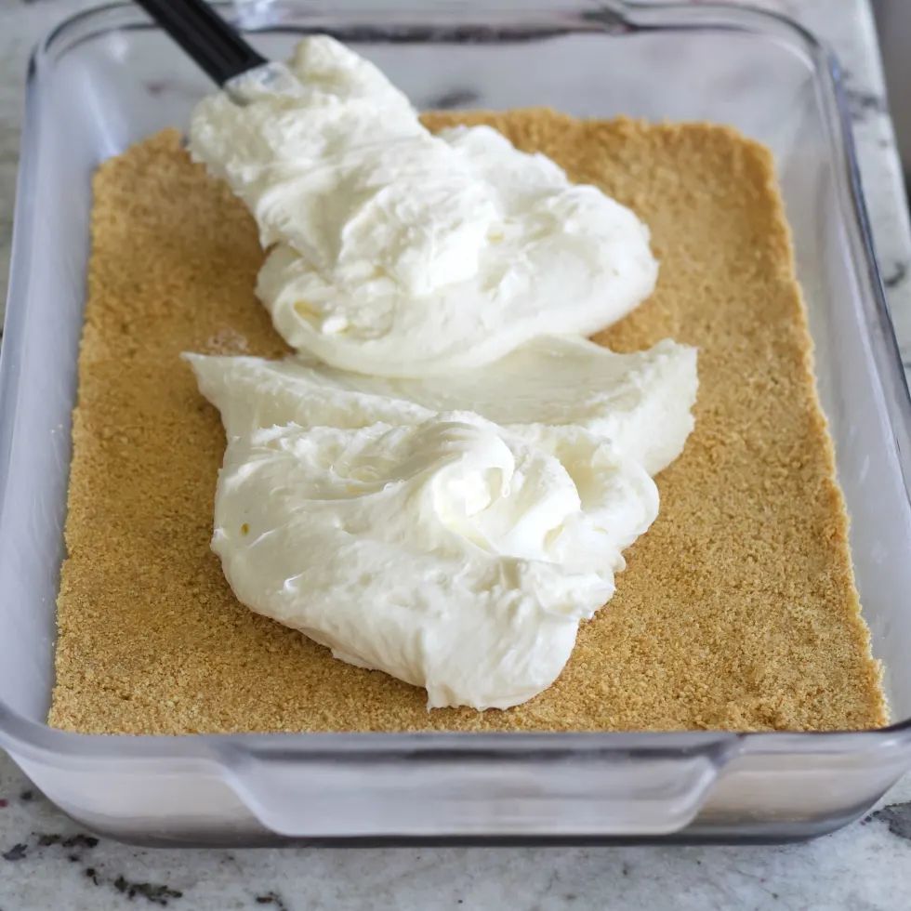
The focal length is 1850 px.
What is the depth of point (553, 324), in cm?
50.5
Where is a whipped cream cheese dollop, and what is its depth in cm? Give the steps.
Pixel: (490, 391)
Edge pixels: (200, 388), (694, 395)
Apparent span = √((694 - 200)² + (395 - 388)²) = 494 px
Physical span ≈ 13.1 cm
Depth = focal length × physical span / apparent span = 1850 × 13.1 / 494 = 49.1 cm
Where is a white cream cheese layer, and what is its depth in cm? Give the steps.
Pixel: (431, 389)
Edge pixels: (334, 41), (506, 706)
Apparent span = √((506 - 334)² + (706 - 41)²) = 687 px
Physical span ≈ 18.2 cm
Depth = focal length × physical span / apparent span = 1850 × 18.2 / 687 = 49.0 cm
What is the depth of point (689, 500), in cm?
48.3
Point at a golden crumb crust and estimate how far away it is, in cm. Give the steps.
Pixel: (681, 585)
Edge pixels: (76, 468), (838, 487)
Apparent span = √((838 - 76)² + (487 - 468)²) = 762 px
Physical span ≈ 19.8 cm
Depth = focal length × physical span / apparent span = 1850 × 19.8 / 762 = 48.1 cm
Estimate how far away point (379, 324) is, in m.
0.499
